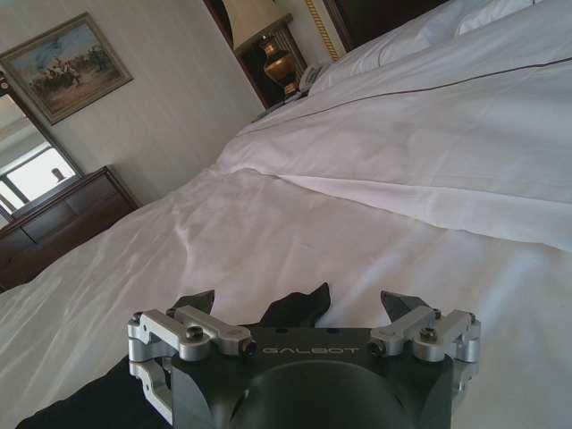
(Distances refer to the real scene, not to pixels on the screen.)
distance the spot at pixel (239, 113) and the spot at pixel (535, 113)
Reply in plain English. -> It comes to 333.6 centimeters.
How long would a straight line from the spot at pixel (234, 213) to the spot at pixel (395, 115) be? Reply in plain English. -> The distance is about 32.2 centimeters.
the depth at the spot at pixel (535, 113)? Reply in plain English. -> The depth is 28.0 centimeters.
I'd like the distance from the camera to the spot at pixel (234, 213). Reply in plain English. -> Approximately 64.5 centimeters.
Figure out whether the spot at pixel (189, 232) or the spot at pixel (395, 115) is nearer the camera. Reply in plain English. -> Looks like the spot at pixel (395, 115).
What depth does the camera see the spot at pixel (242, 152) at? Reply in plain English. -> 99.4 centimeters from the camera.
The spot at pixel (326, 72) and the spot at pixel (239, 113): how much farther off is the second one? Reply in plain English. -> Around 184.5 centimeters deeper.
